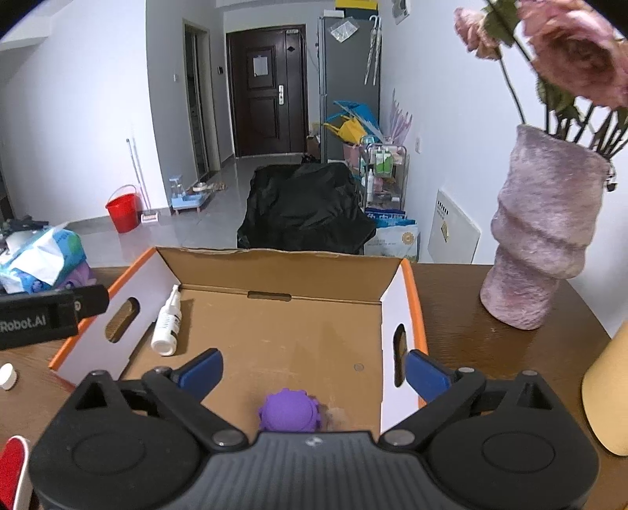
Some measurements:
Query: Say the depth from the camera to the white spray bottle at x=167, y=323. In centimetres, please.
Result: 30.6 cm.
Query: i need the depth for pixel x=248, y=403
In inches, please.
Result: 10.2 in.
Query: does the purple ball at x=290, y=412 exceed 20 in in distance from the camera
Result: Nope.
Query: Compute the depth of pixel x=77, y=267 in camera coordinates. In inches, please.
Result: 13.8 in.
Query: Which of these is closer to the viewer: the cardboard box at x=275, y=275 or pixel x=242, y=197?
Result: The cardboard box at x=275, y=275.
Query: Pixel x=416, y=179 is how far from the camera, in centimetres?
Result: 155.5 cm.
